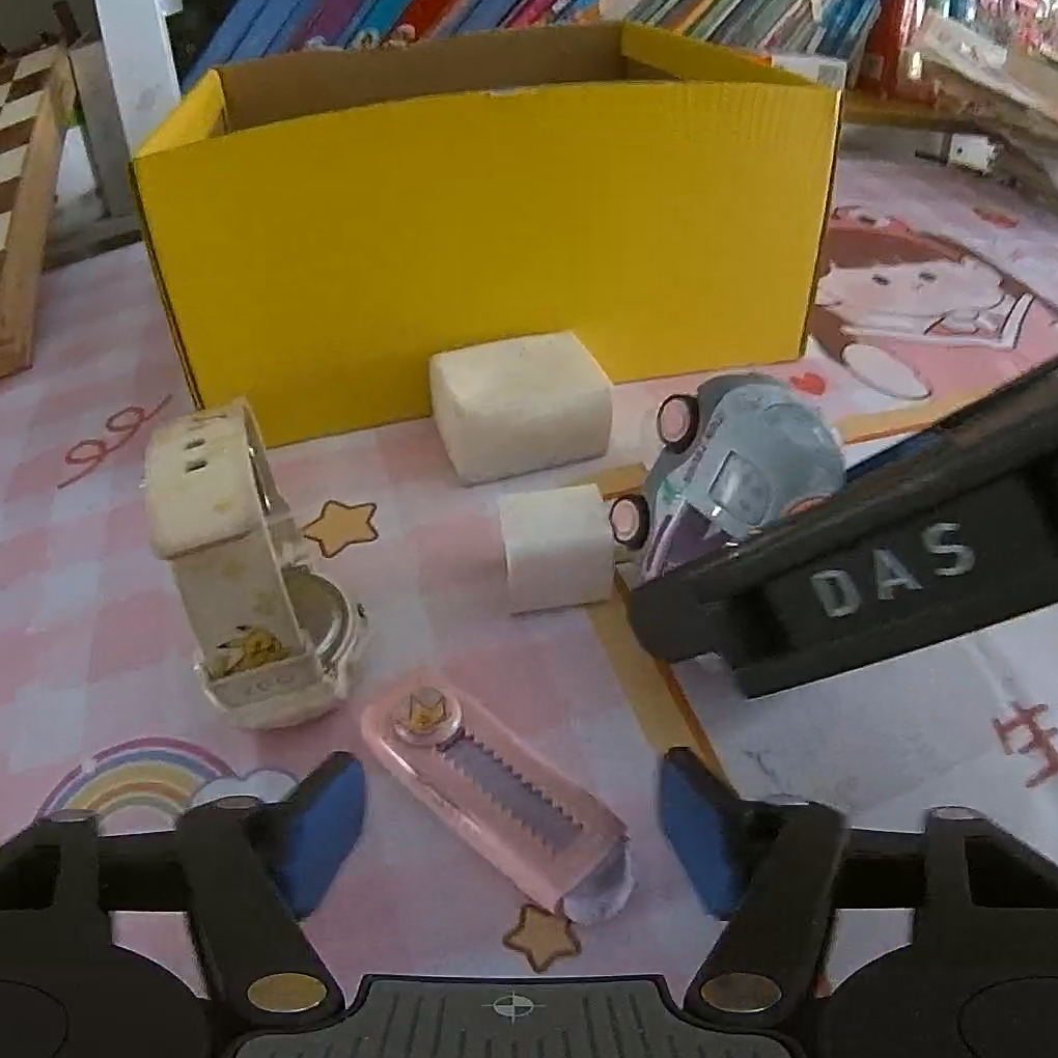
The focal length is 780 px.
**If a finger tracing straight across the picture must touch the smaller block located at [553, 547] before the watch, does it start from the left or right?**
right

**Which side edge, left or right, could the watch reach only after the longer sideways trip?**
right

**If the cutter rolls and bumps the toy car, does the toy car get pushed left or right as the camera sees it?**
right

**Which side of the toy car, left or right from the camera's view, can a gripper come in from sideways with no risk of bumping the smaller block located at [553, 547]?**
right

